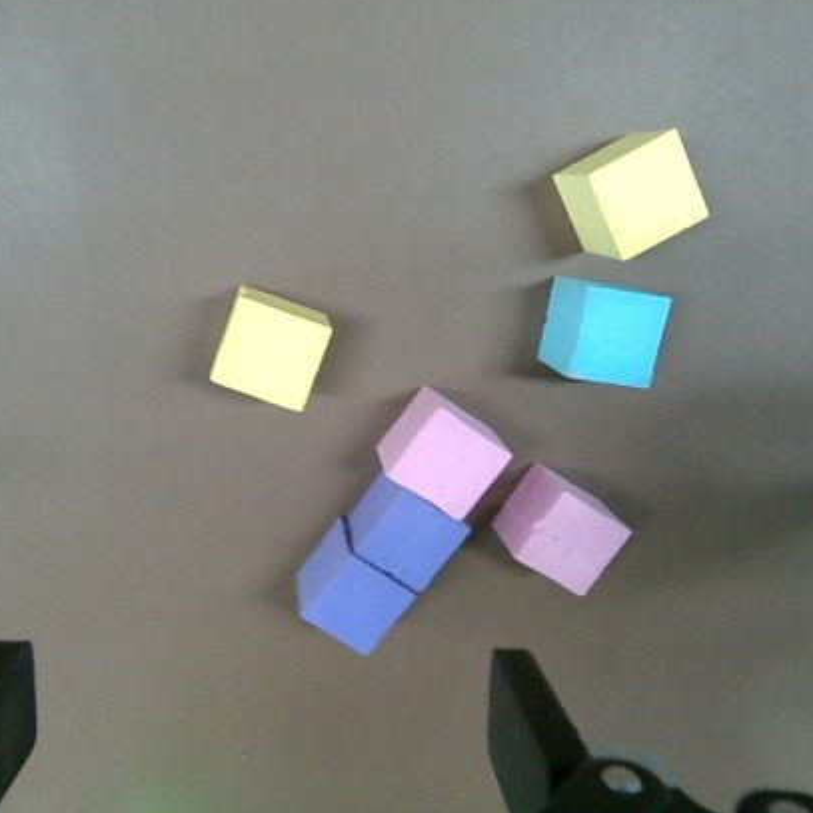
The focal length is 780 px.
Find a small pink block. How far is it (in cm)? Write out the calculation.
Pixel: (556, 528)
Opposite edges: (510, 499), (609, 564)
Apparent span = √((609 - 510)² + (564 - 499)²) = 118 px
Physical span ≈ 8.2 cm
Depth = focal length × physical span / apparent span = 780 × 8.2 / 118 = 54.2 cm
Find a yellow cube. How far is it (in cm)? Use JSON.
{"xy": [632, 196], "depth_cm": 47.9}
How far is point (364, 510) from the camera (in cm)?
57.1
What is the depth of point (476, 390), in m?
0.57
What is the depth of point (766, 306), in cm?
56.7
